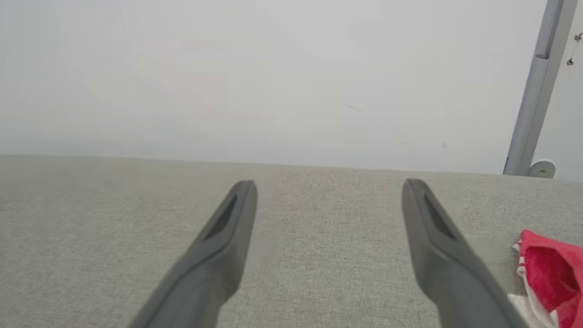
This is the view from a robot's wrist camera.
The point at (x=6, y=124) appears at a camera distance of 70.4 cm.
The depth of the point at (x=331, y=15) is 50.8 cm.
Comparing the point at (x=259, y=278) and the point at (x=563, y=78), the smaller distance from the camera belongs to the point at (x=259, y=278).
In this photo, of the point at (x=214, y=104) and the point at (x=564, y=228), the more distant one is the point at (x=214, y=104).
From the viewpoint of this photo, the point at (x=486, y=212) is 37.1 cm away.
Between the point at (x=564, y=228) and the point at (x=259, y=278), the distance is 30.4 cm.
